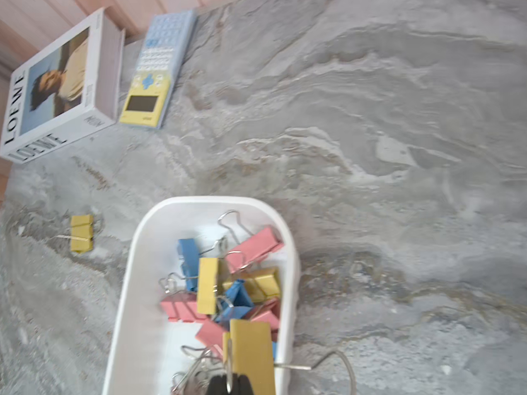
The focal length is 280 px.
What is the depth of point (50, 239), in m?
0.47
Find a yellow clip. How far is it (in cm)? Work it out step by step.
Pixel: (262, 285)
Opposite edges: (255, 271), (260, 302)
Size in pixels = √((260 − 255)² + (302 − 271)²) = 31 px
Real size ≈ 2.7 cm
Depth = focal length × real size ÷ size in pixels = 280 × 2.7 ÷ 31 = 24.4 cm
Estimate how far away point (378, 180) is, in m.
0.25
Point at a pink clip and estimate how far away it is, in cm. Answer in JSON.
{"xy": [254, 249], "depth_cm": 25.8}
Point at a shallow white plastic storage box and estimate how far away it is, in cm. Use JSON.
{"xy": [146, 357], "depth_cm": 28.2}
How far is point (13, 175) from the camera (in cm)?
58.3
